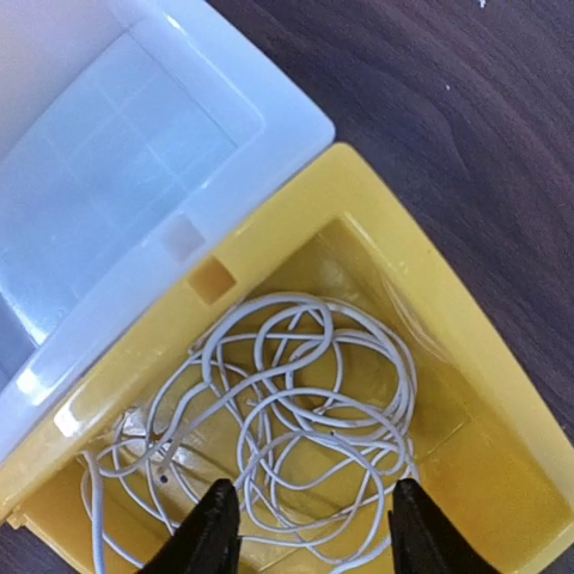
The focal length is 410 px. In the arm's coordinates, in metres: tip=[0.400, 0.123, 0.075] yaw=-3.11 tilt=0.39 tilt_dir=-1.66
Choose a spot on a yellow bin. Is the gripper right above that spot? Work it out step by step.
Yellow bin: pixel (494, 396)
Going straight down, the gripper lands at: (307, 427)
Gap right in the image ≈ 0.036 m
Gap up in the image ≈ 0.032 m
Image right, in the arm's axes = (cos(yaw), sin(yaw)) = (cos(-3.11), sin(-3.11)) = (-1.000, -0.032)
Image up, in the arm's axes = (-sin(yaw), cos(yaw)) = (0.032, -1.000)
Move = gap right × image right + gap up × image up = 0.036 × (-1.000, -0.032) + 0.032 × (0.032, -1.000) = (-0.035, -0.033) m
Goal = tip + move = (0.400, 0.123) + (-0.035, -0.033) = (0.365, 0.090) m
Length of the move = √((-0.035)² + (-0.033)²) = 0.048 m
Lined up (within 0.02 m)? 0.048 ≥ 0.02, so no
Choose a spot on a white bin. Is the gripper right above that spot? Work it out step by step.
White bin: pixel (101, 157)
Going straight down, the gripper lands at: (307, 427)
Gap right in the image ≈ -0.081 m
Gap up in the image ≈ 0.107 m
Image right, in the arm's axes = (cos(yaw), sin(yaw)) = (cos(-3.11), sin(-3.11)) = (-1.000, -0.032)
Image up, in the arm's axes = (-sin(yaw), cos(yaw)) = (0.032, -1.000)
Move = gap right × image right + gap up × image up = -0.081 × (-1.000, -0.032) + 0.107 × (0.032, -1.000) = (0.084, -0.104) m
Goal = tip + move = (0.400, 0.123) + (0.084, -0.104) = (0.484, 0.019) m
Length of the move = √(0.084² + (-0.104)²) = 0.134 m
Lined up (within 0.02 m)? 0.134 ≥ 0.02, so no
